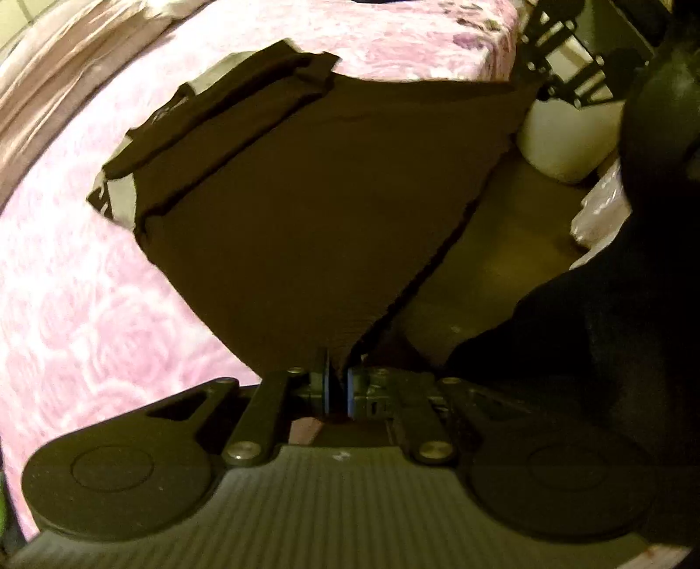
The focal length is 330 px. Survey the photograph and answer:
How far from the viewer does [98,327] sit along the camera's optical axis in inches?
12.45

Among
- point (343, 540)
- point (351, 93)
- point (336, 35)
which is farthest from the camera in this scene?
point (336, 35)

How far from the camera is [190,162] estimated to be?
360mm

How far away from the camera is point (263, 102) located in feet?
1.278

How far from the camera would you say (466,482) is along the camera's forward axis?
5.1 cm

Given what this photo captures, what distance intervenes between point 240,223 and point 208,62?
0.419 metres

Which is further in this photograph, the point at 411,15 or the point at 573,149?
the point at 573,149

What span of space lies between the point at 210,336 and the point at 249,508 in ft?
0.978

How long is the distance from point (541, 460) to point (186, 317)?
13.60 inches

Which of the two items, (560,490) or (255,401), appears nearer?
(560,490)

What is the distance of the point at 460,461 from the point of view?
6.1 centimetres

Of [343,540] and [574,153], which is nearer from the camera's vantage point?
[343,540]

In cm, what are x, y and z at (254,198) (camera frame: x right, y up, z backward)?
(-10.1, 9.8, -33.7)

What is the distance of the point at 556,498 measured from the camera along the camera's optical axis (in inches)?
1.60

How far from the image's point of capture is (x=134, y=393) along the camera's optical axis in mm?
291

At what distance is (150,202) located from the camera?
1.129 ft

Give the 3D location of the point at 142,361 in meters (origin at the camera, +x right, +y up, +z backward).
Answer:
(-0.227, -0.082, -0.304)

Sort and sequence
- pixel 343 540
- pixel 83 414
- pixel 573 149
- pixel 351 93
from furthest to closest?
1. pixel 573 149
2. pixel 351 93
3. pixel 83 414
4. pixel 343 540

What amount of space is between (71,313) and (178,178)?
23.7 cm

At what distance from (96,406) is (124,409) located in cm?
5.0

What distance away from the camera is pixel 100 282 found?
33.6 centimetres

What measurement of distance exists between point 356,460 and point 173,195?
38.5 centimetres

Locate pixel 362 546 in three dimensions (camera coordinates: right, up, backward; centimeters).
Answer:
(0.2, -4.0, -3.8)
